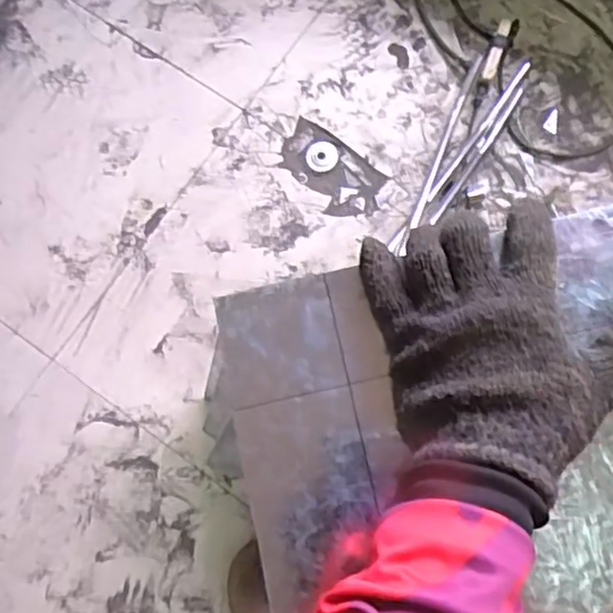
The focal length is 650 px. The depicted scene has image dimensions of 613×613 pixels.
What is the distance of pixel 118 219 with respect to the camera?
121.2 centimetres

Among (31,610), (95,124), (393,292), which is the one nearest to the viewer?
(393,292)

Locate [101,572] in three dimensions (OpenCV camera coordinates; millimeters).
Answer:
(-354, 460, 1125)

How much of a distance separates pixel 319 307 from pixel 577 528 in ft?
0.623

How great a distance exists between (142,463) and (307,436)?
2.799 ft

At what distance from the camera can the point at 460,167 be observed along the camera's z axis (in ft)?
3.992

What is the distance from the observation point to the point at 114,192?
1.213 metres

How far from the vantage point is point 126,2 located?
127.0 cm

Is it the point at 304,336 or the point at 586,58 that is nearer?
the point at 304,336

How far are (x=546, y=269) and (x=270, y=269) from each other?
34.73 inches

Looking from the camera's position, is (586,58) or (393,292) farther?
(586,58)

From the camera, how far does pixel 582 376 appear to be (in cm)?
33.7

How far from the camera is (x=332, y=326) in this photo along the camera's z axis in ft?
1.288

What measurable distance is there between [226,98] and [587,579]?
1090 millimetres

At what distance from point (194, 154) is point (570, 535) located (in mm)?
1031

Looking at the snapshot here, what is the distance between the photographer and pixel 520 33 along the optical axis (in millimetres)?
1249

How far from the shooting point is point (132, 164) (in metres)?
1.226

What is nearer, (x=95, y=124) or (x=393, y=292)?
(x=393, y=292)

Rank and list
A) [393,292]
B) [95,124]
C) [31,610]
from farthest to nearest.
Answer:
[95,124]
[31,610]
[393,292]

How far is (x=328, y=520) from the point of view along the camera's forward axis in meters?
0.367

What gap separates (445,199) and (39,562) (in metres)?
0.965

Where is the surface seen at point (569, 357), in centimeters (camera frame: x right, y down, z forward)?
(13.7, 2.6, 33.8)

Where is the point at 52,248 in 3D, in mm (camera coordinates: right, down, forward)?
(-467, -108, 1197)
